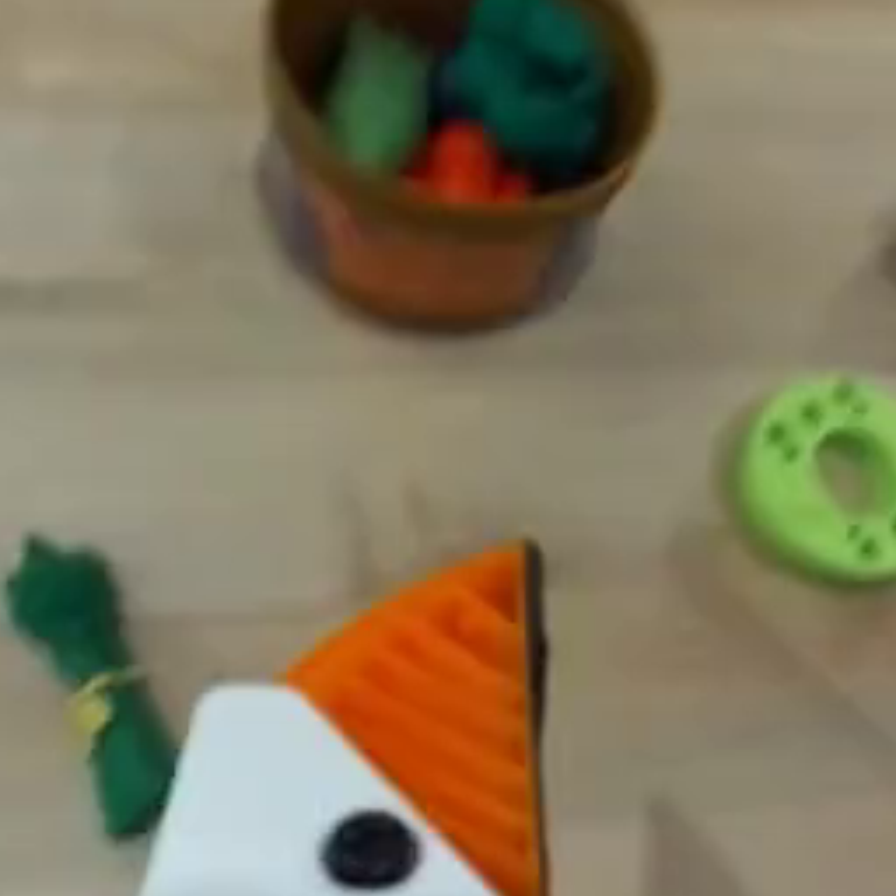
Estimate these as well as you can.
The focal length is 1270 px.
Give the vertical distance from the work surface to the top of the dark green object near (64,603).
approximately 2.7 cm
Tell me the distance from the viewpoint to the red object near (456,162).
approximately 46.2 cm
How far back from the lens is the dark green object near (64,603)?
approximately 41.3 cm
